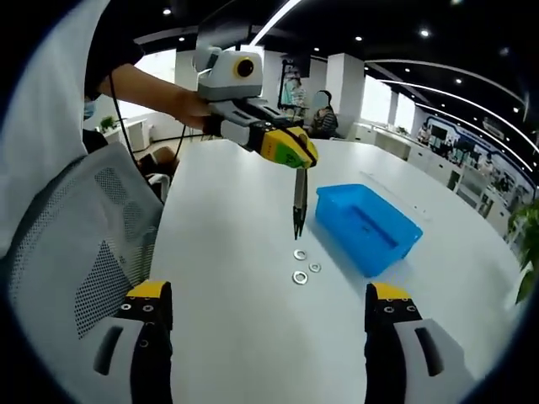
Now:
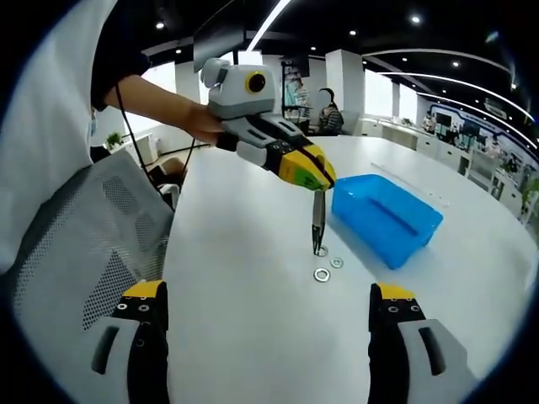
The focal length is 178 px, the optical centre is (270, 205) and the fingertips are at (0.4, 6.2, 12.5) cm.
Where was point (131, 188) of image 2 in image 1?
[123, 179]
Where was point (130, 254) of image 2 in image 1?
[116, 243]
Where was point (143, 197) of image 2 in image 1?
[133, 187]
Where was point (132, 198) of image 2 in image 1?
[123, 188]
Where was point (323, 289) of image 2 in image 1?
[301, 292]
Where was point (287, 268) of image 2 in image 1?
[268, 269]
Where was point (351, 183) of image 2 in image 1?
[337, 191]
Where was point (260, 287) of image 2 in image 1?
[242, 285]
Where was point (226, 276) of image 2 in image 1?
[210, 272]
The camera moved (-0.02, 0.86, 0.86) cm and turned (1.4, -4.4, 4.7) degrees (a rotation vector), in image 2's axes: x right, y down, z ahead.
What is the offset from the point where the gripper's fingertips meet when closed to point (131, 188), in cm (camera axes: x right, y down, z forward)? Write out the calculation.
In image 1: (123, 179)
Lens distortion: too large to triangulate
Estimated depth ~ 22.6 cm
Right of the camera ~ -22.7 cm
Down from the camera ~ -2.7 cm
Offset = (right, down, depth) - fingertips = (-22.7, -2.7, 22.6) - (0.4, 6.2, 12.5) = (-23.1, -8.9, 10.1) cm
Between the fingers? no
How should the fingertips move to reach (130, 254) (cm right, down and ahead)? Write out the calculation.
In image 1: (116, 243)
Lens distortion: too large to triangulate
Estimated depth ~ 18.1 cm
Right of the camera ~ -19.2 cm
Down from the camera ~ 6.7 cm
Offset = (right, down, depth) - fingertips = (-19.2, 6.7, 18.1) - (0.4, 6.2, 12.5) = (-19.6, 0.5, 5.6) cm
Between the fingers? no
